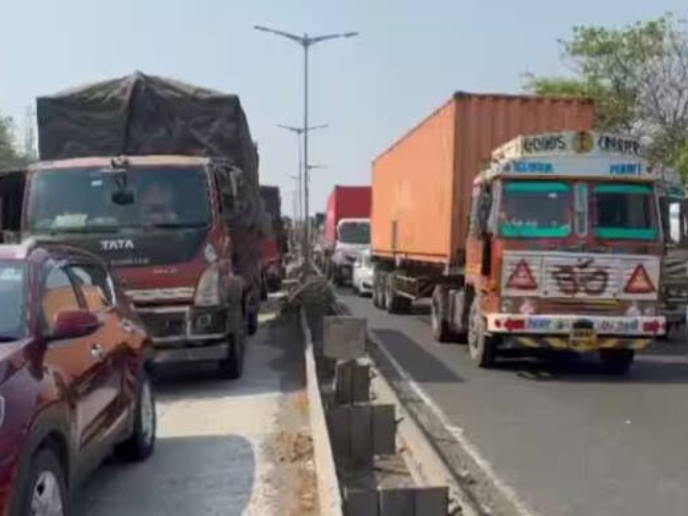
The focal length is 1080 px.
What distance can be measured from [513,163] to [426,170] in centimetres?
565

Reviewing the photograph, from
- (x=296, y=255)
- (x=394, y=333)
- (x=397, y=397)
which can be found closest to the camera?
(x=397, y=397)

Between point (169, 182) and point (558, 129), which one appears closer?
point (169, 182)

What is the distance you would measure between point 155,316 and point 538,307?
460cm

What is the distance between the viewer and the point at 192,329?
11.3m

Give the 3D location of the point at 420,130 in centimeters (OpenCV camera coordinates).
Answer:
(137, -227, 1922)

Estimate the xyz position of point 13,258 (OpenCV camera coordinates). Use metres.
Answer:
(-1.93, 0.00, 6.34)

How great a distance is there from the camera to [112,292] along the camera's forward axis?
7.89 m

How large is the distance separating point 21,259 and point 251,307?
32.7 feet

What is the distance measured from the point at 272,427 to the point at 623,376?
579 centimetres

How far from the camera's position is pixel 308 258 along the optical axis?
1317 inches

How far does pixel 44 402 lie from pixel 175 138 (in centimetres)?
944

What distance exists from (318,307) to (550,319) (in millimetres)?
5987

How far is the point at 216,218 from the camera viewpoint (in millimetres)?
11621

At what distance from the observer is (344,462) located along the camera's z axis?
8180 mm

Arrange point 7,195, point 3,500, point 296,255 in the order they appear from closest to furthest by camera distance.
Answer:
point 3,500 < point 7,195 < point 296,255

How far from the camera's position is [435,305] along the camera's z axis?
17.6 m

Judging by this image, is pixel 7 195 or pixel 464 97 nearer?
pixel 7 195

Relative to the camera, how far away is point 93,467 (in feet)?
21.1

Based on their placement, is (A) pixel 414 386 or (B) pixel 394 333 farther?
(B) pixel 394 333

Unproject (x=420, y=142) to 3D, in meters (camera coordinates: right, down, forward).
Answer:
(1.37, -2.05, 19.16)

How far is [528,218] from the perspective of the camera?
42.6 feet

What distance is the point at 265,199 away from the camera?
89.0 feet
